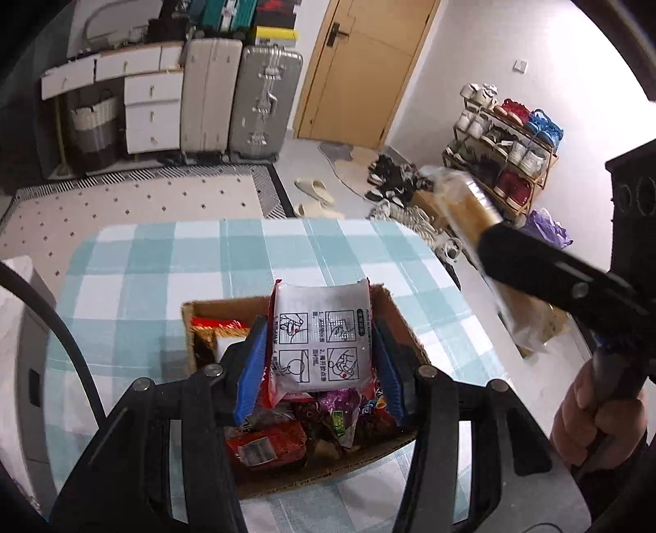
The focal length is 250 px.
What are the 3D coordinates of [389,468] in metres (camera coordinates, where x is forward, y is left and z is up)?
(0.204, -0.078, -0.242)

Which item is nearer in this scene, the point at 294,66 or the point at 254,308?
the point at 254,308

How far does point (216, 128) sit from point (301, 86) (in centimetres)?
84.2

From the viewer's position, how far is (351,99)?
186.1 centimetres

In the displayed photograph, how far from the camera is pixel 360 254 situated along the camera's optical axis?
0.45m

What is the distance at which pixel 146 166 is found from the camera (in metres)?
1.19

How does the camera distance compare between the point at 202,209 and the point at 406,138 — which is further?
the point at 406,138

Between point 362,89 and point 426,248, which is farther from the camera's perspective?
point 362,89

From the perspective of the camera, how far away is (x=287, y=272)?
374mm

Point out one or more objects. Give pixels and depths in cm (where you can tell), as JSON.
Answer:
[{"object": "dotted rug", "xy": [123, 201], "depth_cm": 95.1}, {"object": "door", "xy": [361, 70], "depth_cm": 165.8}, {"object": "white appliance", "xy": [17, 328]}, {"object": "teal-and-white checked cloth", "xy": [164, 263], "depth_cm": 31.8}, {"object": "open cardboard box", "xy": [394, 322]}, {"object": "white-and-red snack packet", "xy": [322, 342], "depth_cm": 10.4}]

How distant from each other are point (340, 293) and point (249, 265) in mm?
272

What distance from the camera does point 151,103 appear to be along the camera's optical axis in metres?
0.95

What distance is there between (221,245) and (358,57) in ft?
6.69

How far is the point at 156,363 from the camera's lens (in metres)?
0.22

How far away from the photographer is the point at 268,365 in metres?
0.10

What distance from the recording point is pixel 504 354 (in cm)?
94.5

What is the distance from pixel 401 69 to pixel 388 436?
2.49 meters

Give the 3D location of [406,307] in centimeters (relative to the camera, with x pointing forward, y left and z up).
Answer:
(38.8, -13.7, -8.2)
